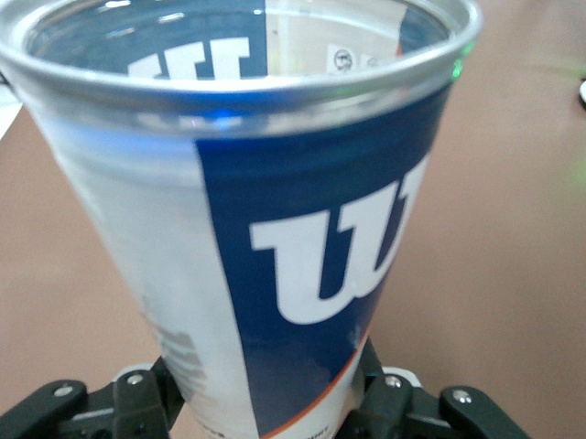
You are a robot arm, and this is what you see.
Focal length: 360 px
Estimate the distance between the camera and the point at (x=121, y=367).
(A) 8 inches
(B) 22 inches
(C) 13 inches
C
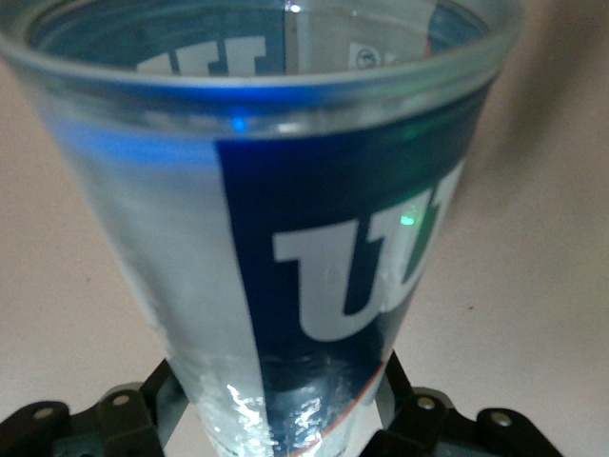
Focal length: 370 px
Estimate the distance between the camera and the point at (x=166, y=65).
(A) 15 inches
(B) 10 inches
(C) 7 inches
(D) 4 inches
D
